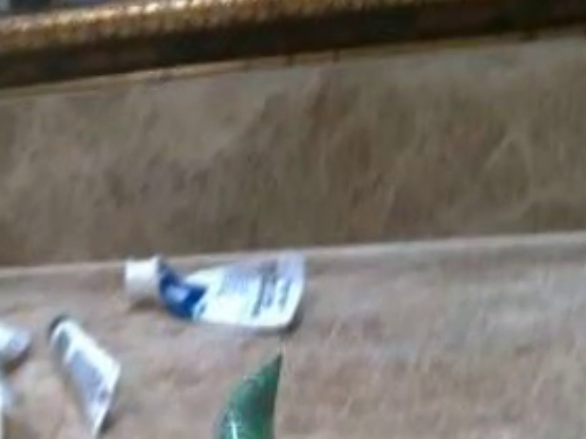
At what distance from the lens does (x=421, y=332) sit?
1.451 ft

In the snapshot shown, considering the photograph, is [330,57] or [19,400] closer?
[19,400]

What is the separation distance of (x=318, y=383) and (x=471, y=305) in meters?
0.130

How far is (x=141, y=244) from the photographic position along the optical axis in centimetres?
55.4

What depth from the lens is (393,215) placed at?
1.775ft

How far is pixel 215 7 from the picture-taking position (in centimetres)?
52.5

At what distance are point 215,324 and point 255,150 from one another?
126mm

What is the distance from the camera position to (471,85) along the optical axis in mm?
526

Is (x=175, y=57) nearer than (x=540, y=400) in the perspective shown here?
No

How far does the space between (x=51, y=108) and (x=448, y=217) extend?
31.8cm

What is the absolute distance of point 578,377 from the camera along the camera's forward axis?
0.394m

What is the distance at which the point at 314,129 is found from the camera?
534 millimetres

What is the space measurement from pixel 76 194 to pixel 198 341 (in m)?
0.178

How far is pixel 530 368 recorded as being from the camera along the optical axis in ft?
1.325

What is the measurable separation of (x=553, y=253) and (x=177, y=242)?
0.941 ft

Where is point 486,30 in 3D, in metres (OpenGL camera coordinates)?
(0.137, 0.100, -0.525)

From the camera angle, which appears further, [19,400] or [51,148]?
[51,148]

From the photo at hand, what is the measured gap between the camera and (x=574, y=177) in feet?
1.753

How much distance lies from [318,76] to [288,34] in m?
0.032

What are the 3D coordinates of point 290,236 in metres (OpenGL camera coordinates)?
(-0.003, -0.011, -0.547)

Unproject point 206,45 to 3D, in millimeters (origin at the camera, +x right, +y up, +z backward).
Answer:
(-67, 98, -531)
